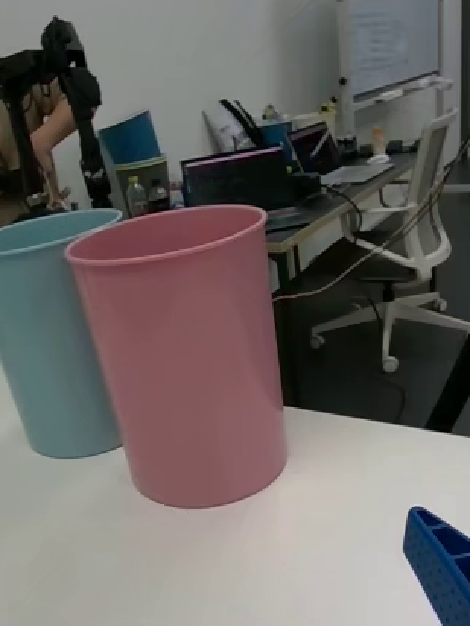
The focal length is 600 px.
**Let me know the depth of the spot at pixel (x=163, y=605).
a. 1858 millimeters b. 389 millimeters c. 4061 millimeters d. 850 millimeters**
b.

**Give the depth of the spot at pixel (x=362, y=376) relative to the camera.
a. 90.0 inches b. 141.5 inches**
a.

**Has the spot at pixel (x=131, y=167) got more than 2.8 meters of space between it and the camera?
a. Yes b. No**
b.

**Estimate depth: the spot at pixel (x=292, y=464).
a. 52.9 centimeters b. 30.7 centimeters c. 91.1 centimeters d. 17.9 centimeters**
a.

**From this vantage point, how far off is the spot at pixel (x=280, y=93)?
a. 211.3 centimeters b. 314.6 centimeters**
b.

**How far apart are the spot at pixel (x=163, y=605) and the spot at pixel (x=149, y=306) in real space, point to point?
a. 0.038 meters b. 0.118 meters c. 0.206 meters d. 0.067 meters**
c.

